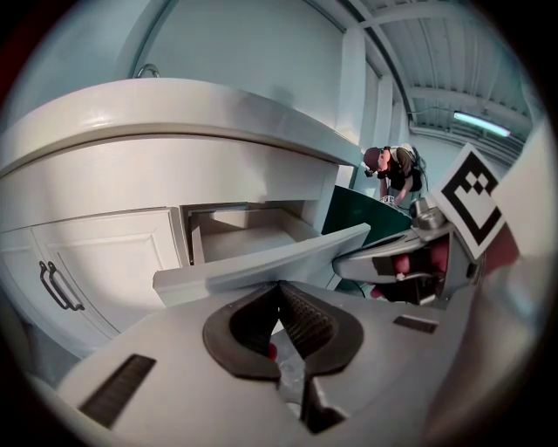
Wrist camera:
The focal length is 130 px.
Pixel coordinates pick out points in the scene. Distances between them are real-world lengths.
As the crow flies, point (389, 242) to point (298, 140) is 0.171m.
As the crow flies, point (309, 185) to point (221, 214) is 0.205m.
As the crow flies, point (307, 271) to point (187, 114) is 0.195m.
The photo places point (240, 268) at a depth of 0.098m.
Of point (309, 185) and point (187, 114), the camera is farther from point (309, 185).
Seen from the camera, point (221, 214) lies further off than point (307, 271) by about 0.154m.
